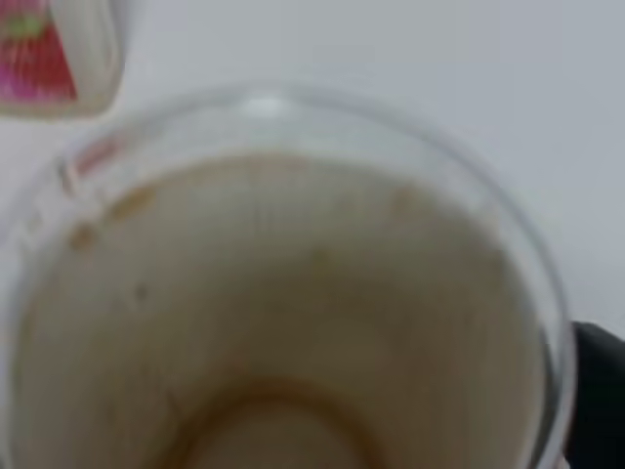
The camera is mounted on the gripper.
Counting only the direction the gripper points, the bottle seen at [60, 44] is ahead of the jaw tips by 124 mm.
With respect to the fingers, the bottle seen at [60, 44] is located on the left.
